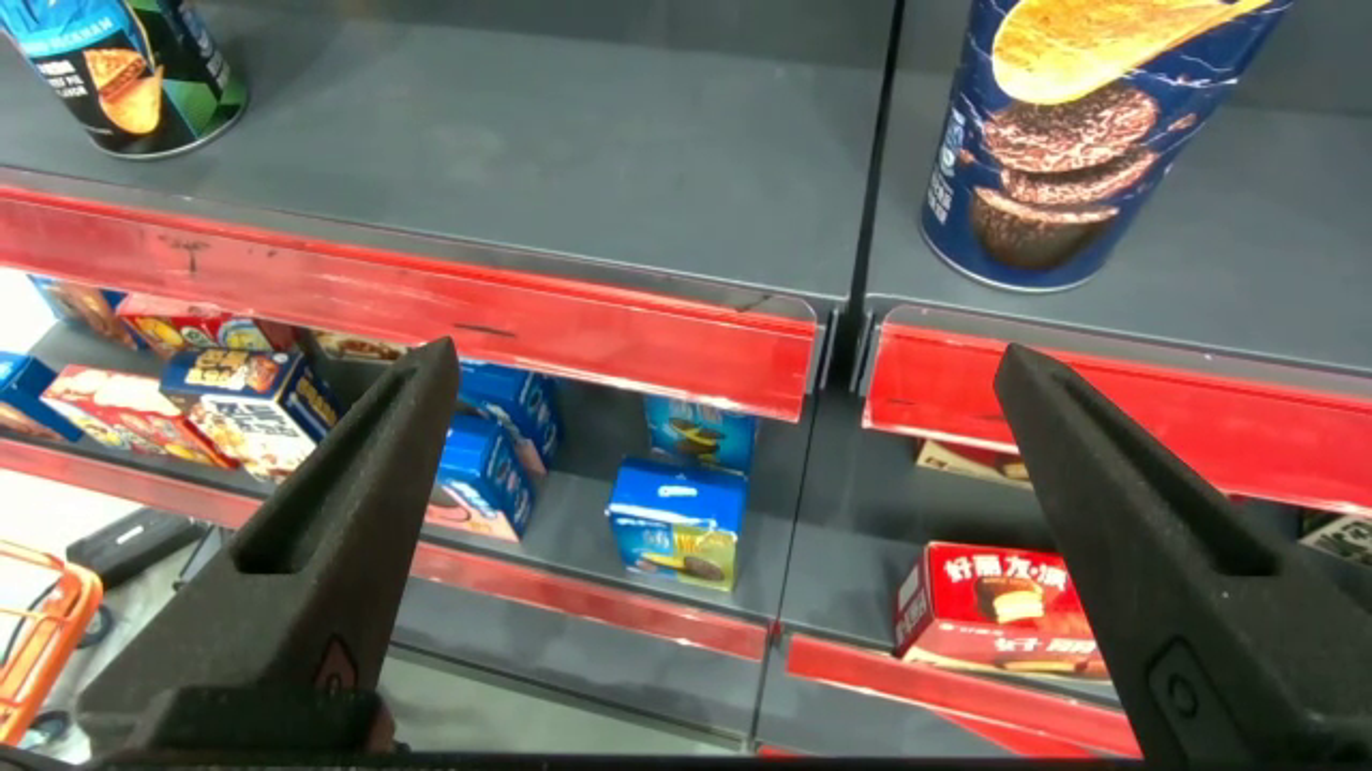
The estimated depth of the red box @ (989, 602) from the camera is 48.3 centimeters.
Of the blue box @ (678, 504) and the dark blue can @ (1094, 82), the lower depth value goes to the dark blue can.
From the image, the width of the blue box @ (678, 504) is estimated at 9.9 centimeters.
